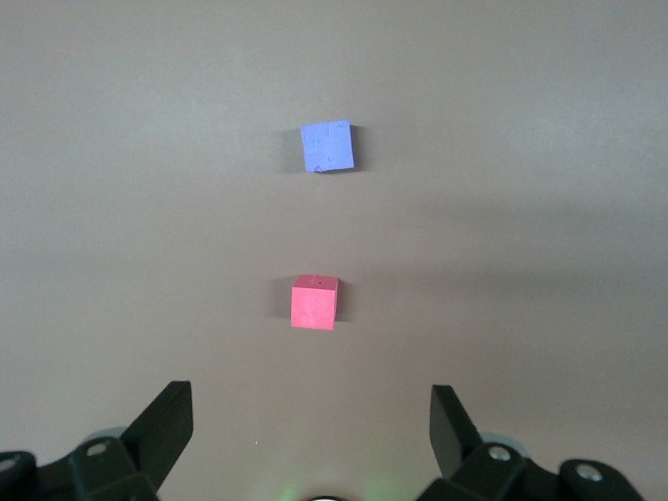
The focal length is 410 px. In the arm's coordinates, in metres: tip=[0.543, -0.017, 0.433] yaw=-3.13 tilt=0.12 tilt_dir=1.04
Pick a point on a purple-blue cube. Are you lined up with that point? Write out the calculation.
Purple-blue cube: at (327, 145)
Where the gripper would land: (348, 241)
Error right in the picture ≈ -0.022 m
Error up in the picture ≈ 0.133 m
Picture right, in the arm's axes = (cos(yaw), sin(yaw)) = (cos(-3.13), sin(-3.13)) = (-1.000, -0.012)
Picture up, in the arm's axes = (-sin(yaw), cos(yaw)) = (0.012, -1.000)
Move = error right × picture right + error up × picture up = -0.022 × (-1.000, -0.012) + 0.133 × (0.012, -1.000) = (0.024, -0.133) m
New position = tip + move = (0.543, -0.017) + (0.024, -0.133) = (0.567, -0.150) m
Length of the move = √(0.024² + (-0.133)²) = 0.135 m
Lined up (within 0.02 m)? 0.135 ≥ 0.02, so no
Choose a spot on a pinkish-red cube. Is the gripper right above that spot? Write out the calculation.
Pinkish-red cube: at (314, 302)
Where the gripper would land: (348, 241)
Error right in the picture ≈ -0.045 m
Error up in the picture ≈ -0.074 m
Picture right, in the arm's axes = (cos(yaw), sin(yaw)) = (cos(-3.13), sin(-3.13)) = (-1.000, -0.012)
Picture up, in the arm's axes = (-sin(yaw), cos(yaw)) = (0.012, -1.000)
Move = error right × picture right + error up × picture up = -0.045 × (-1.000, -0.012) + (-0.074) × (0.012, -1.000) = (0.044, 0.075) m
New position = tip + move = (0.543, -0.017) + (0.044, 0.075) = (0.587, 0.058) m
Length of the move = √(0.044² + 0.075²) = 0.087 m
Lined up (within 0.02 m)? 0.087 ≥ 0.02, so no
